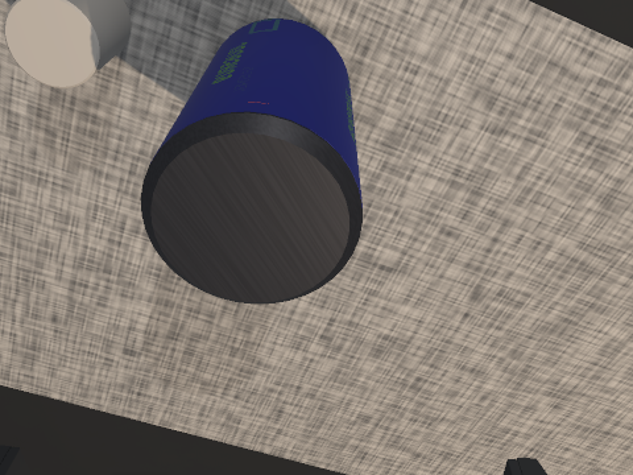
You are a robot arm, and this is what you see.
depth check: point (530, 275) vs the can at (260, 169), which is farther point (530, 275)
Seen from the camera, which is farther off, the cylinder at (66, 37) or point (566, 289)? point (566, 289)
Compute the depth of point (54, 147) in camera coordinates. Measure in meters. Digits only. 0.287
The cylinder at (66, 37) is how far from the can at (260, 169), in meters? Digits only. 0.113
